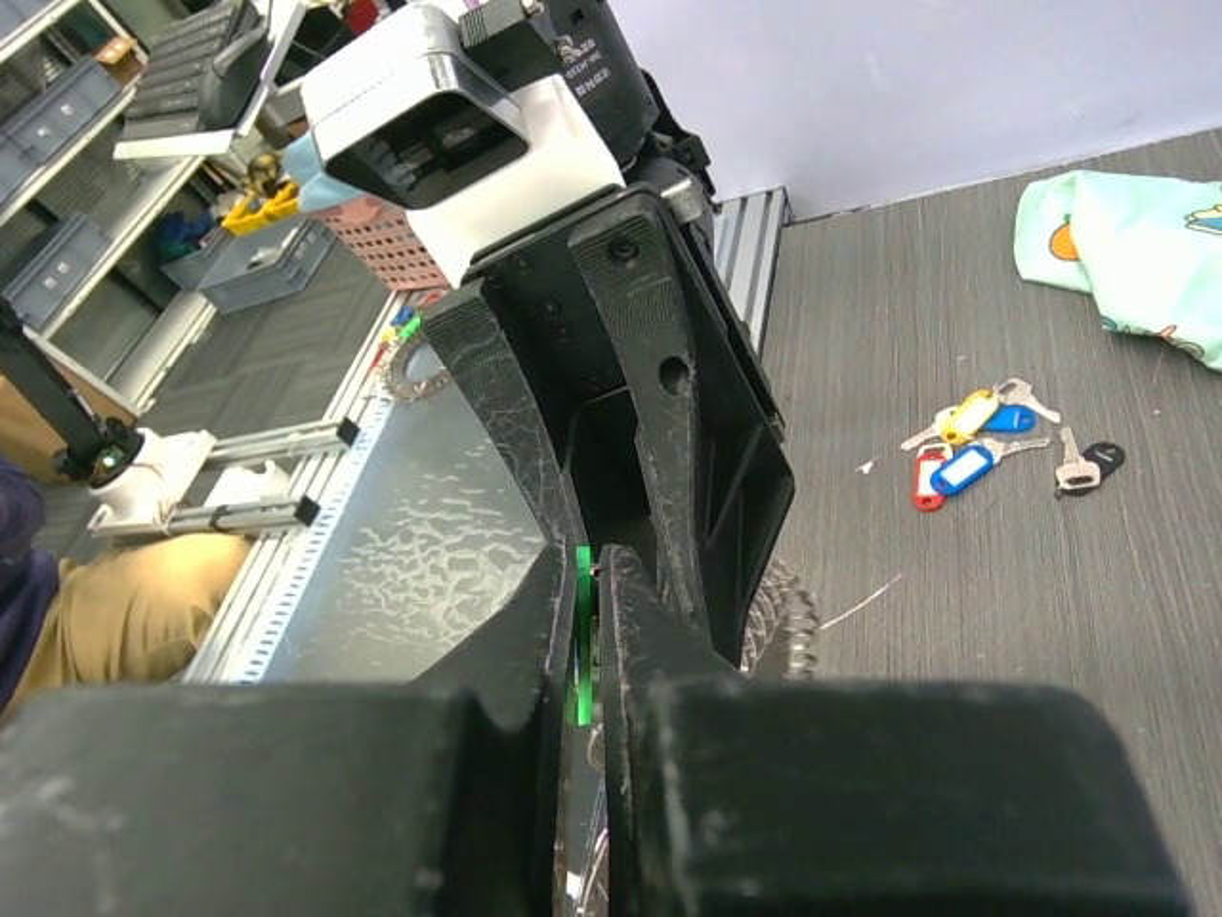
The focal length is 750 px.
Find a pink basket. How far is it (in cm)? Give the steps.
Location: (367, 224)
Edge pixels: (348, 204), (436, 286)
Size in pixels = √((436 - 348)² + (286 - 204)²) = 120 px
True size ≈ 15.6 cm
Depth = focal length · true size / size in pixels = 750 · 15.6 / 120 = 97.5 cm
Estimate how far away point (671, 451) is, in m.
0.18
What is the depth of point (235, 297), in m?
3.60
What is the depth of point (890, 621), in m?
0.50
